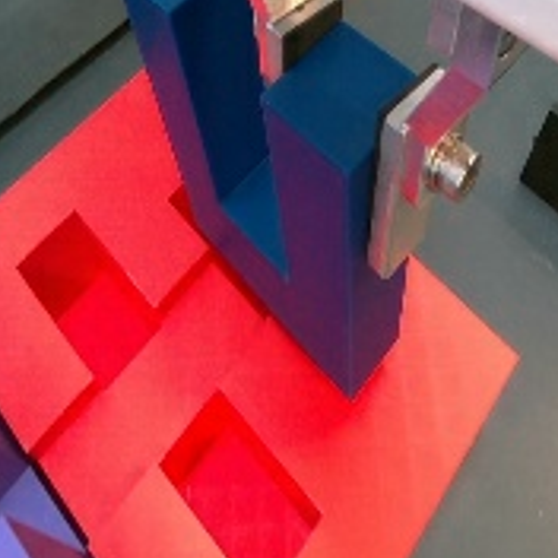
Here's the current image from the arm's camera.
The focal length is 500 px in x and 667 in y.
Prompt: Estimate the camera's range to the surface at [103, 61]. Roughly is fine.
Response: It's 0.37m away.

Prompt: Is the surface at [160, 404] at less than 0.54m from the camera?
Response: Yes

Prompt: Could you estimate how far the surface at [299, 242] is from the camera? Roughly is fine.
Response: Roughly 0.15m.

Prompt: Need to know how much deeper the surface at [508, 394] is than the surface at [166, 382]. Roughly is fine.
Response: The gap is 0.03m.

